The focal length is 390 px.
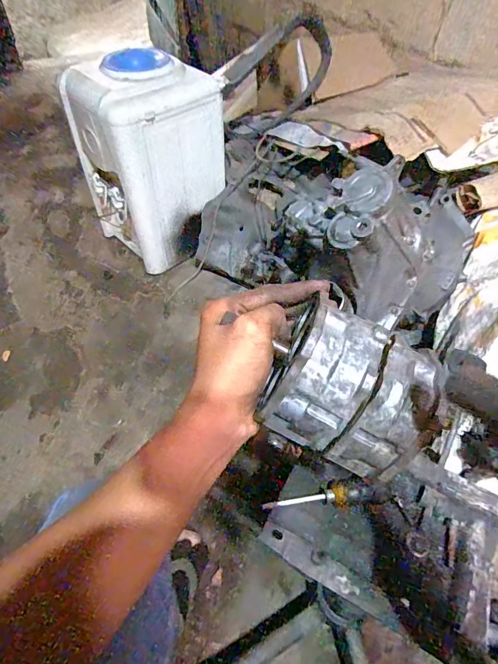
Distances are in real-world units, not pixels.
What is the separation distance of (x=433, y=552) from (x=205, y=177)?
1.007 metres

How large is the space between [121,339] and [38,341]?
8.24 inches

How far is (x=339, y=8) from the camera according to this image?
151.8 centimetres

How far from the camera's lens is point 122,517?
25.8 cm

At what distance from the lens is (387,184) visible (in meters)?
0.683

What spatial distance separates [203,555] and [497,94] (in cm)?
130.2

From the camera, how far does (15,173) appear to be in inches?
59.32

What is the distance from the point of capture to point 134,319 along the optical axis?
108.6 centimetres

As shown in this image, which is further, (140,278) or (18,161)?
(18,161)

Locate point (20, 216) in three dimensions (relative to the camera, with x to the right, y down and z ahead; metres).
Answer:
(-0.779, -0.393, 1.344)

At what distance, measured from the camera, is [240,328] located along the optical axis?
0.264m

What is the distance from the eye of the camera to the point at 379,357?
0.254 meters

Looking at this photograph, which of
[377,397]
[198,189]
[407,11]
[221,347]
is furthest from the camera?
[407,11]

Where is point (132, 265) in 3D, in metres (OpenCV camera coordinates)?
(-0.361, -0.206, 1.222)

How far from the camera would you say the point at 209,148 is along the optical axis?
3.472 feet

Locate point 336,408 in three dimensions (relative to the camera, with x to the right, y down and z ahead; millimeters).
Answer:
(55, 49, 250)

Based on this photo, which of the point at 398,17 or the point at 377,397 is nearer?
the point at 377,397

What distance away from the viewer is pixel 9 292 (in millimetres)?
1119

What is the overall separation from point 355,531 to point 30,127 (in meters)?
1.837

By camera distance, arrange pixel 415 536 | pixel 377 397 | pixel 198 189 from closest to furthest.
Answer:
pixel 377 397 < pixel 415 536 < pixel 198 189

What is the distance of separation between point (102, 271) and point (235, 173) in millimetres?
496

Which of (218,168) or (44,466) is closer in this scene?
(44,466)

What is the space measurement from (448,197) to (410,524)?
0.815m
